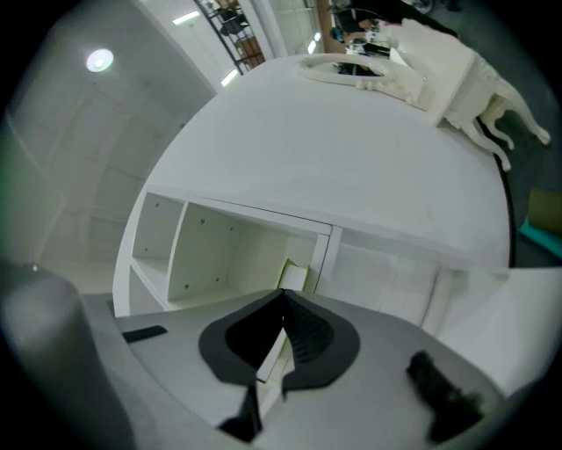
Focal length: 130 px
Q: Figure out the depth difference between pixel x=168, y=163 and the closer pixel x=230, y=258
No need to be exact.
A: Around 35 cm
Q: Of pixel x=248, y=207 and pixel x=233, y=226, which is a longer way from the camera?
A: Pixel x=233, y=226
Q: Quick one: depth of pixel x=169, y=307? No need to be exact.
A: Around 23 cm
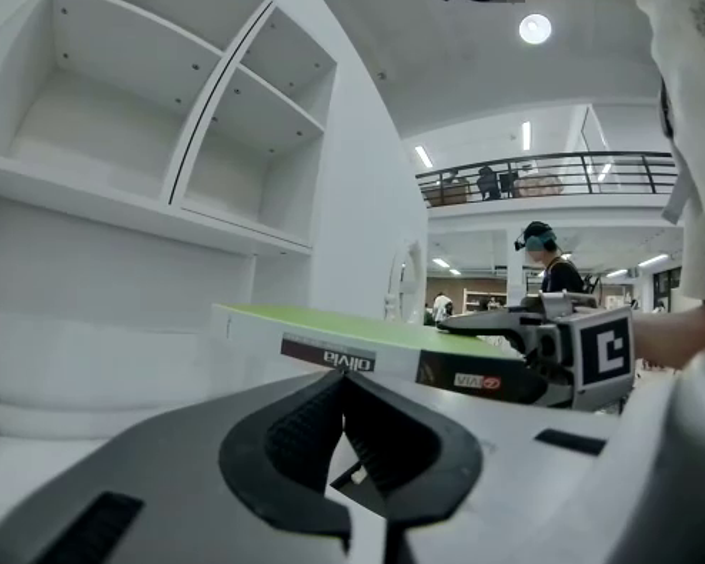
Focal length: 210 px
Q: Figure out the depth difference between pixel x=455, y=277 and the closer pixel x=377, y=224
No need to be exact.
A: Around 461 cm
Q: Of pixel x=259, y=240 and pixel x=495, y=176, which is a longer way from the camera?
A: Pixel x=495, y=176
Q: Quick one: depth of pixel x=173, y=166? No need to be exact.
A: Around 23 cm
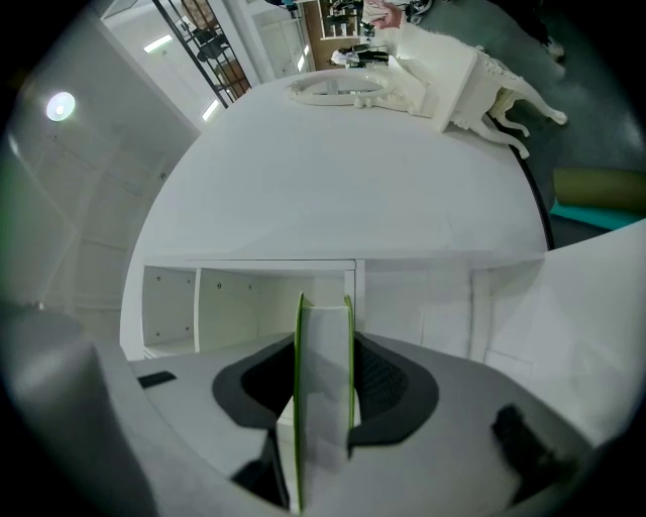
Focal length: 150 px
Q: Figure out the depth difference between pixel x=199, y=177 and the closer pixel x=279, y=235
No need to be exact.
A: Around 15 cm
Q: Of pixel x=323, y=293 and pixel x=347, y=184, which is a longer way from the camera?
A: Pixel x=347, y=184
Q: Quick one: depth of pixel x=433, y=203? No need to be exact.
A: Around 48 cm
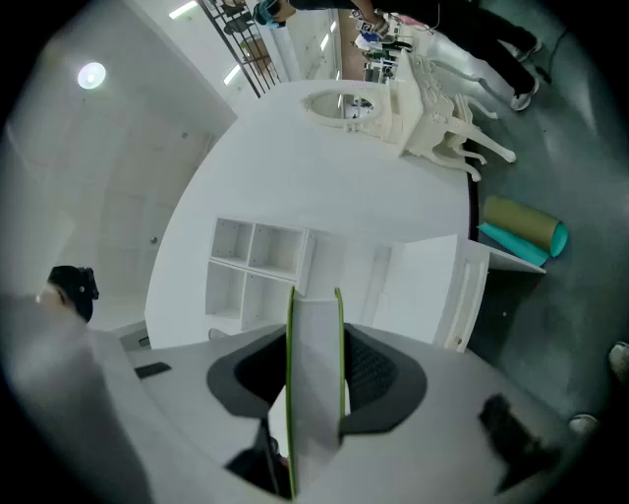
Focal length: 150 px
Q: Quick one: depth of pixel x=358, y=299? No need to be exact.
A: Around 96 cm
